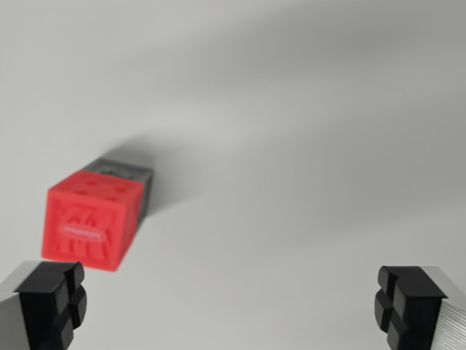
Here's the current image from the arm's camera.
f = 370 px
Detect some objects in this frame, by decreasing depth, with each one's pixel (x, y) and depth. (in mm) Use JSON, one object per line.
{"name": "gray block", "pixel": [105, 166], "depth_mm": 341}
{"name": "red block", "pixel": [92, 218], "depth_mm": 261}

